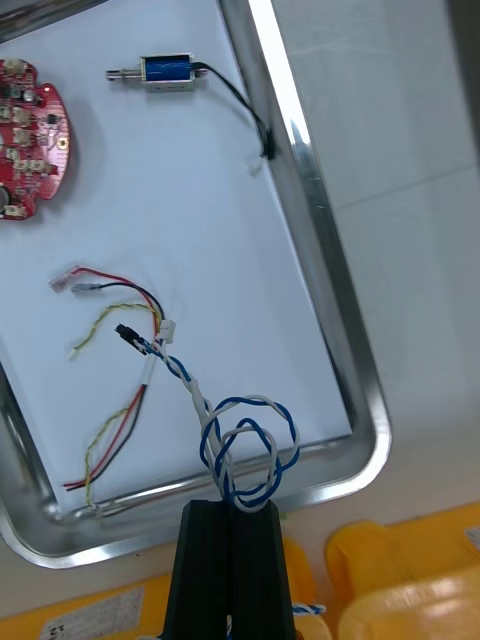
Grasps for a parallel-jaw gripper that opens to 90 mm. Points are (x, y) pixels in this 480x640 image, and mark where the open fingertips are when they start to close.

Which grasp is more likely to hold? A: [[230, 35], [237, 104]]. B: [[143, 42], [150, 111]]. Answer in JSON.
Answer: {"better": "B", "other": "misses"}

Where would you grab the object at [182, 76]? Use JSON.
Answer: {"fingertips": [[161, 43], [164, 108]]}

